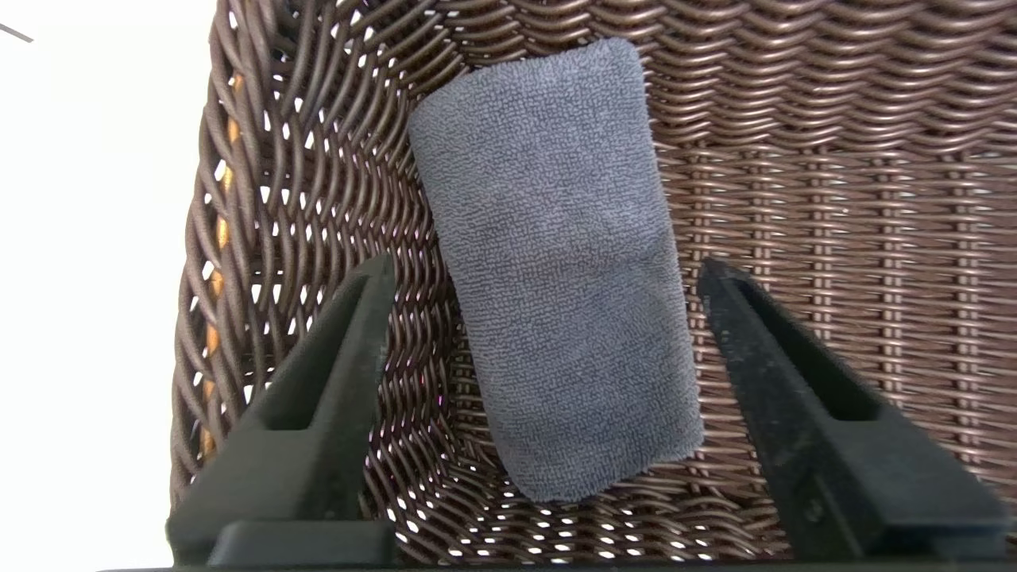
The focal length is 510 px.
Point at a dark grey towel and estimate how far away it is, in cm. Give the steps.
Pixel: (540, 160)
Opposite edges: (516, 61), (613, 483)
Apparent size = √((613 − 516)² + (483 − 61)²) = 433 px
Real size ≈ 11.7 cm
Distance from the camera = focal length × real size ÷ apparent size = 510 × 11.7 ÷ 433 = 13.8 cm
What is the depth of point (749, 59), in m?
0.144
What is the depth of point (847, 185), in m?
0.179
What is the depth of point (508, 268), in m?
0.136
